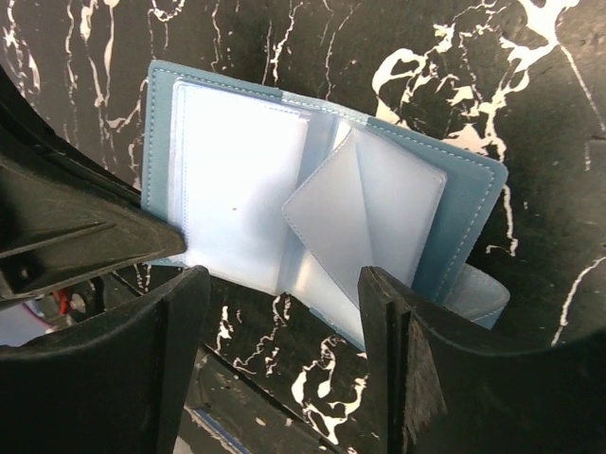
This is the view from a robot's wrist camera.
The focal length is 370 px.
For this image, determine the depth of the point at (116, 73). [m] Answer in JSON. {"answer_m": 0.238}
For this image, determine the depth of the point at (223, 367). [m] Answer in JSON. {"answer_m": 0.268}
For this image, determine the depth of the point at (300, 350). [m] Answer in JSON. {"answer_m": 0.218}
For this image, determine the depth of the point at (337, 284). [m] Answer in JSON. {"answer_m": 0.164}
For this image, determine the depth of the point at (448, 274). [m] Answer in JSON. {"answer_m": 0.143}
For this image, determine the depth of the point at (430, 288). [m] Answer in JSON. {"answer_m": 0.148}
